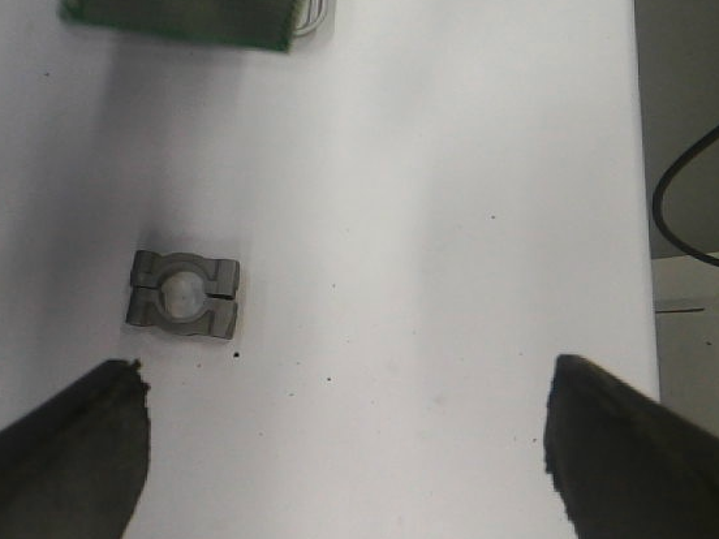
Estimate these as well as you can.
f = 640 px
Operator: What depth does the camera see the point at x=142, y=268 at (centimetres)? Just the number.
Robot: 31.6
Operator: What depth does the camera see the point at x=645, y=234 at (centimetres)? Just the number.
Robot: 34.6
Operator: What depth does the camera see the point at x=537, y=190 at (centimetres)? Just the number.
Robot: 34.8
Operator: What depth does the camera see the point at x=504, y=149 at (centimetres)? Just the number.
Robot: 35.2
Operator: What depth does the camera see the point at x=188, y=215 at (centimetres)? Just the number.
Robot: 33.6
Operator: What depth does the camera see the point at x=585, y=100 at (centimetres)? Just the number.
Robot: 36.1
